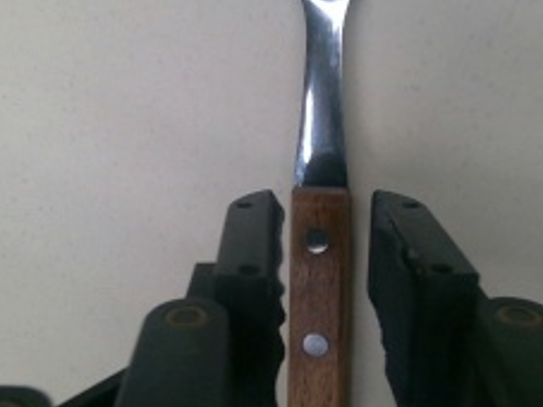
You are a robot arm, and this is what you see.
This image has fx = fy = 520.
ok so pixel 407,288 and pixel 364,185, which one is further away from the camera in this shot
Pixel 364,185
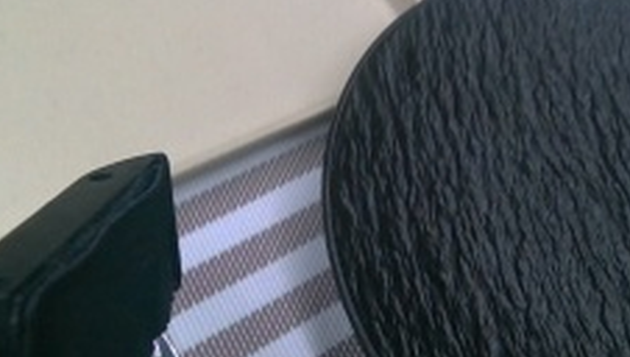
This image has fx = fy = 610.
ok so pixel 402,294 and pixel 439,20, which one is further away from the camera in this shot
Pixel 439,20
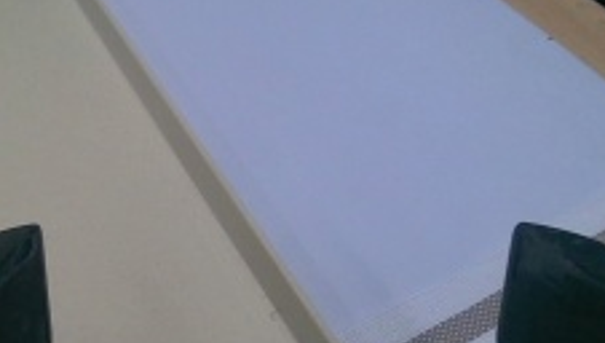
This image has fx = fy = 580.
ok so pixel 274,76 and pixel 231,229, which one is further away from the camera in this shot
Pixel 274,76
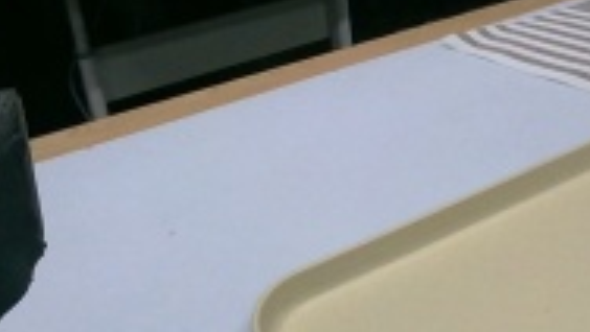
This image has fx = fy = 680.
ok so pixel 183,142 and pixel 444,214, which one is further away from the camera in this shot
Pixel 183,142
